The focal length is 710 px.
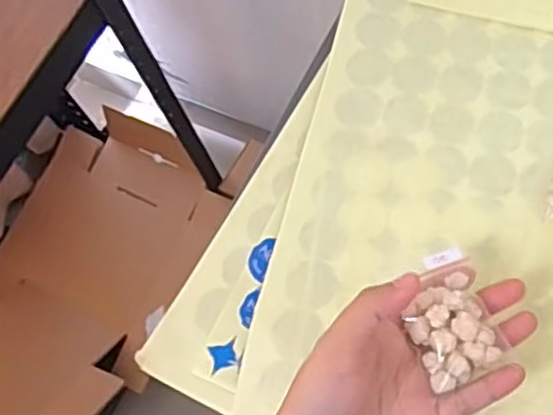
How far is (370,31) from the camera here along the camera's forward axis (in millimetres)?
471

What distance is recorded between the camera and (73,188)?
4.351 feet

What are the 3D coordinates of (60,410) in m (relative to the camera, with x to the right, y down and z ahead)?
(-0.353, 0.340, 1.222)

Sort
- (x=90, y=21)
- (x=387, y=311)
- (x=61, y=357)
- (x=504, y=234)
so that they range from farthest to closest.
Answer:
(x=61, y=357) > (x=90, y=21) > (x=504, y=234) > (x=387, y=311)

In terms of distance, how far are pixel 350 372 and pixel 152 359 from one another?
0.15m

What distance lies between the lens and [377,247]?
406mm

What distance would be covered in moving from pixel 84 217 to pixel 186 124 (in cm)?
32.8

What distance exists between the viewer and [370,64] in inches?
18.10

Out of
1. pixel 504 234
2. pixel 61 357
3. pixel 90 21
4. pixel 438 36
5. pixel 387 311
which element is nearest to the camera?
pixel 387 311

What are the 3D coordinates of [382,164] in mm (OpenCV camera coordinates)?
(65, -26, 430)

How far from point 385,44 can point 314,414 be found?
0.874ft

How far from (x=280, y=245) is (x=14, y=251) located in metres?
1.02

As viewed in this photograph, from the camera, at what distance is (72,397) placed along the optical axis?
1232 millimetres

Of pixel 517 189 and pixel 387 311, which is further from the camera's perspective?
pixel 517 189

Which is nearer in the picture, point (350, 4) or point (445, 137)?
point (445, 137)

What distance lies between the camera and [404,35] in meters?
0.47

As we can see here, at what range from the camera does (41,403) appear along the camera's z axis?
4.026ft

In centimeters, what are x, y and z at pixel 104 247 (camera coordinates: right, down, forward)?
(-29.7, 7.2, 130.2)

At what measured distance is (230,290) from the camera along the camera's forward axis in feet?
1.38

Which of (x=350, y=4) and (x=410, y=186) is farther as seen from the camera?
(x=350, y=4)

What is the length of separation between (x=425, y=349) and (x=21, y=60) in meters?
0.60

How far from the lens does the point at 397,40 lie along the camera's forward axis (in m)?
0.47

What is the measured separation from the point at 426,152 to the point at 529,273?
3.86 inches
